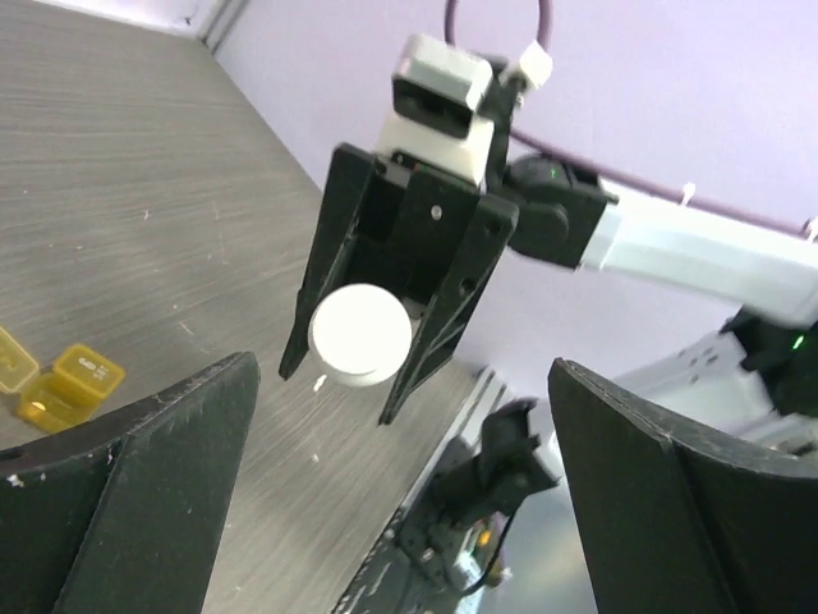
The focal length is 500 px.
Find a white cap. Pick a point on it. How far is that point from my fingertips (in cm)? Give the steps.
Where the fingertips would meet: pixel (401, 366), depth ≈ 14.9 cm
White cap: pixel (362, 325), depth ≈ 21.9 cm
Ahead = object depth - fingertip depth = 21.9 - 14.9 = 7.0 cm
Right of the fingertips ≈ -1.8 cm
Down from the fingertips ≈ -1.0 cm
Straight-line distance = √(ahead² + right² + down²) = √(7.0² + (-1.8)² + (-1.0)²) = 7.3 cm
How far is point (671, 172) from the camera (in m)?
0.66
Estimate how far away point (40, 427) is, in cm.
32.5
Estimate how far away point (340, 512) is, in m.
0.46
